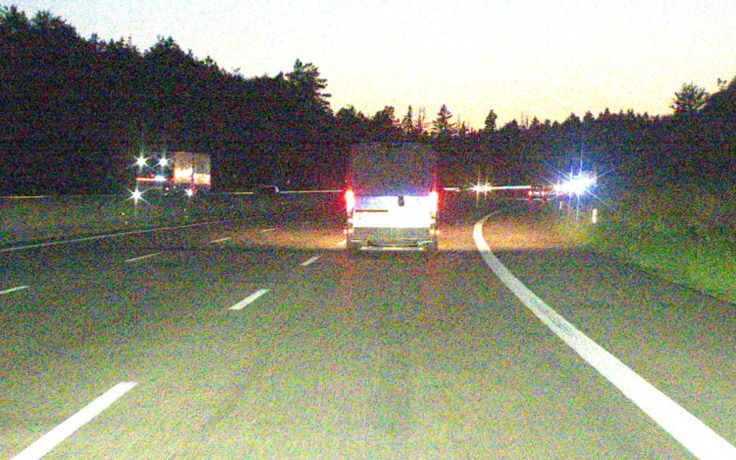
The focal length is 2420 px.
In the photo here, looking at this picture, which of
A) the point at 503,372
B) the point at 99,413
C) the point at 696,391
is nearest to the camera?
the point at 99,413

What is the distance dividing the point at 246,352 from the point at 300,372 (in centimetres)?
276

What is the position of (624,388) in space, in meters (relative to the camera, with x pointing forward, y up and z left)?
(18.64, -1.22, -1.98)

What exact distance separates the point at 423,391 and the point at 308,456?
443cm

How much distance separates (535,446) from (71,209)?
56.6 meters

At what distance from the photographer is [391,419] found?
1606 centimetres

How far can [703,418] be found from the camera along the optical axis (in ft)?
53.5

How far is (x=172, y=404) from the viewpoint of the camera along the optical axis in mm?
16887

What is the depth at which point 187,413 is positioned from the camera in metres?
16.2

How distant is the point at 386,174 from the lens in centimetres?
5102

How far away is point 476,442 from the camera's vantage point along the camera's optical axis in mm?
14642

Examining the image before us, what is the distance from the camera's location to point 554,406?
56.2 ft

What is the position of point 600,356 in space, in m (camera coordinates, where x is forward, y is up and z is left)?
(22.09, -1.15, -2.13)

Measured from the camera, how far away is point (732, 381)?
63.9ft

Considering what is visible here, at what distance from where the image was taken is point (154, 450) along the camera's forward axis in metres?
14.0

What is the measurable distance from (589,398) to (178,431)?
12.7ft

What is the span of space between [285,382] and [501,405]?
2415mm

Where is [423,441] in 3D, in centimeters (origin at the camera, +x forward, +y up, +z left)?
(1460, -127, -33)

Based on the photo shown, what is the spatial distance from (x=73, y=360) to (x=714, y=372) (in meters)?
5.51

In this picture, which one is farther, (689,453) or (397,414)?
(397,414)

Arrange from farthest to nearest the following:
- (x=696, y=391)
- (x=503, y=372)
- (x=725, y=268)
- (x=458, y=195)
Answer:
(x=458, y=195) > (x=725, y=268) > (x=503, y=372) > (x=696, y=391)

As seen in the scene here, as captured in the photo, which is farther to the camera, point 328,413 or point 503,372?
point 503,372

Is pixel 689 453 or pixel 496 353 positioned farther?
pixel 496 353
